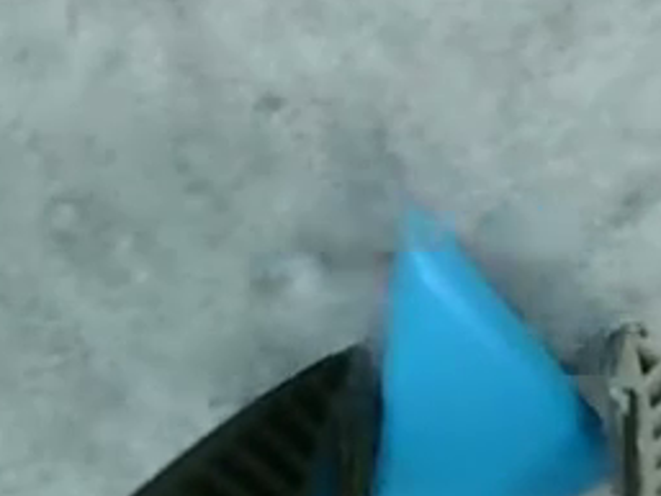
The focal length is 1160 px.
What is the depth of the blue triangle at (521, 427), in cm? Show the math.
Actual size ≈ 2.3 cm
Endpoints: (385, 408), (599, 438)
Size in the image = √((599 − 385)² + (438 − 408)²) = 216 px
Distance = focal length × actual size / size in the image = 1160 × 2.3 / 216 = 12.4 cm
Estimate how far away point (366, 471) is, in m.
0.119
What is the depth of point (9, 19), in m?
0.103
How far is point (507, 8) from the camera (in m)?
0.106
